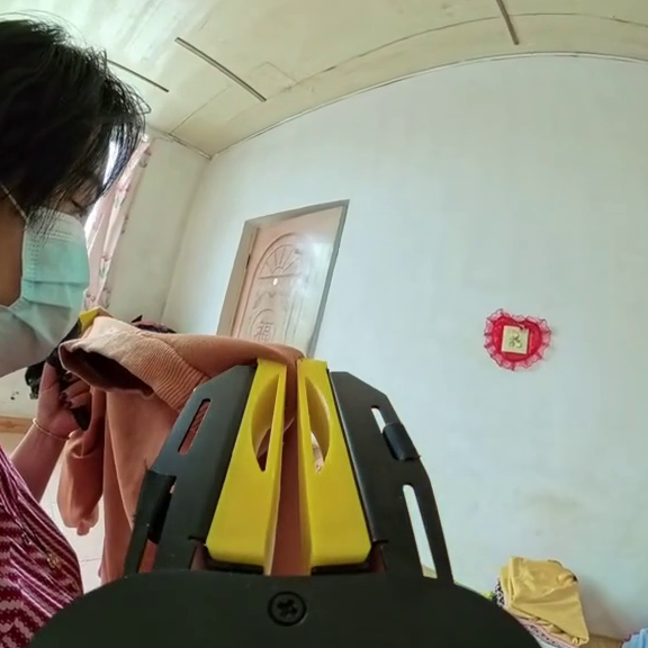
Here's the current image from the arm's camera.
closer to camera (the spot at (458, 185) vs the spot at (321, 297)): The spot at (458, 185).
the spot at (541, 293) depth estimate: 3.3 ft.
d_depth(the spot at (237, 190), the spot at (300, 170)): 1.2 ft.
real distance the spot at (300, 170) to the spot at (541, 293): 5.1 ft.
closer to camera (the spot at (223, 260) vs the spot at (470, 131)): The spot at (470, 131).
